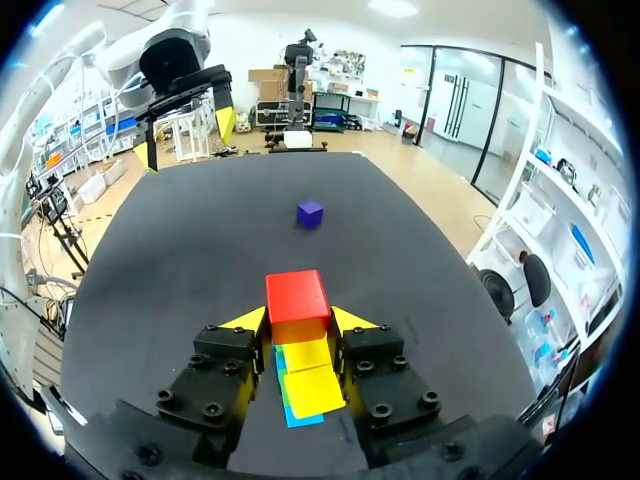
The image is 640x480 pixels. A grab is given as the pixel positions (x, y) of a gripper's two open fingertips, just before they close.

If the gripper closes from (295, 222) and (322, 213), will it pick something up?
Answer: Yes

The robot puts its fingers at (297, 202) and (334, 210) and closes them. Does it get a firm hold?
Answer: No

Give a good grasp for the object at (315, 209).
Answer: [[290, 212], [328, 222]]

